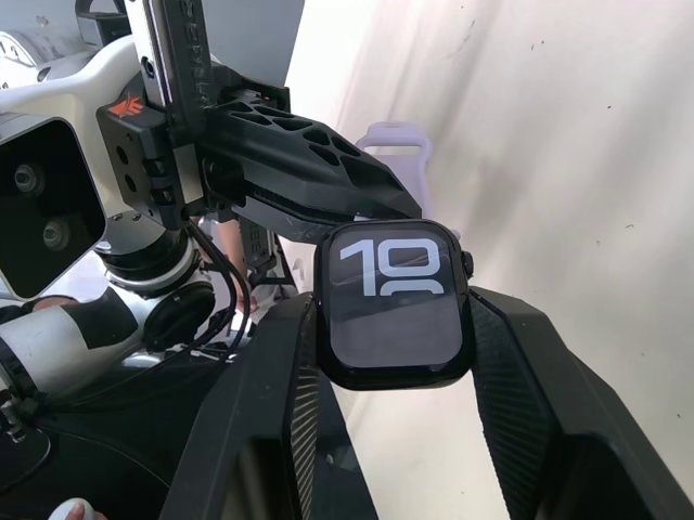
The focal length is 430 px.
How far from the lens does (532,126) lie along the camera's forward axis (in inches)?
6.51

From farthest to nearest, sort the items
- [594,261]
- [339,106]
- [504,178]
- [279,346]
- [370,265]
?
1. [339,106]
2. [504,178]
3. [594,261]
4. [370,265]
5. [279,346]

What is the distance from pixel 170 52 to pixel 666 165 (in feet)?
0.452

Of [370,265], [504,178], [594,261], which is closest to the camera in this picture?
[370,265]

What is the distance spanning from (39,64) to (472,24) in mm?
195

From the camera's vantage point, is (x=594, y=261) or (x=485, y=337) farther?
(x=594, y=261)

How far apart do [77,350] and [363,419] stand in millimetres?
202

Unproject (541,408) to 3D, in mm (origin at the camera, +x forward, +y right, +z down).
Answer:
(60, 28, 21)

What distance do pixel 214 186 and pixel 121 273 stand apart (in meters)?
0.197

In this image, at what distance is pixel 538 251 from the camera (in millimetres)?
152

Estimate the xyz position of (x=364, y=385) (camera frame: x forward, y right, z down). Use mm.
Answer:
(87, 4, 26)

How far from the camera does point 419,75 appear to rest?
0.868ft

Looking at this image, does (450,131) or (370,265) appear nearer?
(370,265)

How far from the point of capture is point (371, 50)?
0.351 metres

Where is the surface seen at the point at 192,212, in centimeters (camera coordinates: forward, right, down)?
(13.3, -4.8, -1.5)

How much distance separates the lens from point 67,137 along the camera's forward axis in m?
0.112

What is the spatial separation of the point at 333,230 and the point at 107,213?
0.083 meters

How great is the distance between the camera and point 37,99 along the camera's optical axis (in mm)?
117

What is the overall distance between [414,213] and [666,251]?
0.222 feet

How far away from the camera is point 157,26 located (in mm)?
107

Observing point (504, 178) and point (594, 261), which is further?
point (504, 178)

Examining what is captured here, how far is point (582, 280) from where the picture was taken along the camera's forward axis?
133 mm

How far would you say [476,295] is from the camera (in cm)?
9.3
